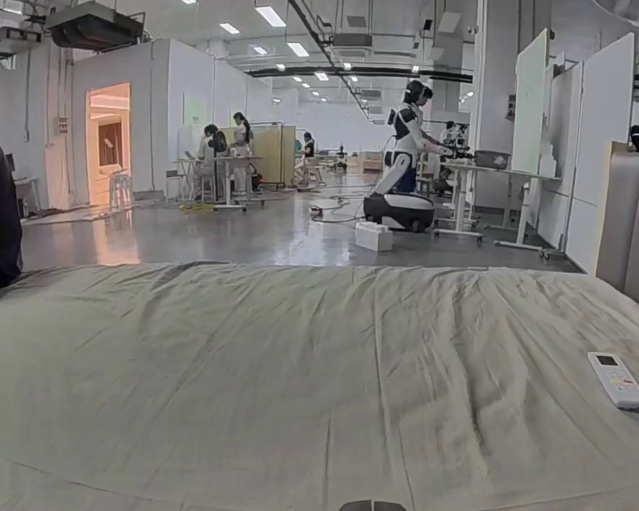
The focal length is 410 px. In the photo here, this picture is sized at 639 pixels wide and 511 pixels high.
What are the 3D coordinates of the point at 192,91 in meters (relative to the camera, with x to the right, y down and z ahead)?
(-2.336, -3.020, 7.004)

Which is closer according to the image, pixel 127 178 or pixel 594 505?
pixel 594 505

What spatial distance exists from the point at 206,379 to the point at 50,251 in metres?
4.569

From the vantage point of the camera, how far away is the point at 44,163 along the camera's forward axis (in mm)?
6220

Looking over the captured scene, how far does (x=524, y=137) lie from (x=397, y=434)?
4.091 metres

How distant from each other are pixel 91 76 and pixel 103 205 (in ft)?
8.240

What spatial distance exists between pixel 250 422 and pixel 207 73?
8080mm

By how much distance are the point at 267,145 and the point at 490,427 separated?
695.7 cm

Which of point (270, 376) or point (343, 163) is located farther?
point (343, 163)

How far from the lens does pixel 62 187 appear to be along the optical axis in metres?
6.668

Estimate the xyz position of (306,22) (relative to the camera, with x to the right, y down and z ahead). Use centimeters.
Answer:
(-36.3, -436.6, 698.5)

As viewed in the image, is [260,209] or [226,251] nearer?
[226,251]

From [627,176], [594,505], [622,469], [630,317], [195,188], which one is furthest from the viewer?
[195,188]

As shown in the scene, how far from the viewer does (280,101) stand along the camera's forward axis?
7254 mm

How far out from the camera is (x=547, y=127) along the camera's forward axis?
138.30 inches

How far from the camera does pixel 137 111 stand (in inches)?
261.91

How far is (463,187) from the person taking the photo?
427.2 cm

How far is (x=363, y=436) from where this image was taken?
1.262ft

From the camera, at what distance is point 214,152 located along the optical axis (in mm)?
6085

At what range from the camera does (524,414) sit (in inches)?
15.74

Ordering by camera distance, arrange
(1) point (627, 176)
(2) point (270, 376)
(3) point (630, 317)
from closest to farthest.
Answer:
(2) point (270, 376) < (3) point (630, 317) < (1) point (627, 176)

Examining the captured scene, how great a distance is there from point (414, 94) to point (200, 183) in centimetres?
359.5

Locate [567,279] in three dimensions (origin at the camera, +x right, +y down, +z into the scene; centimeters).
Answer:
(62.7, 4.1, 91.3)
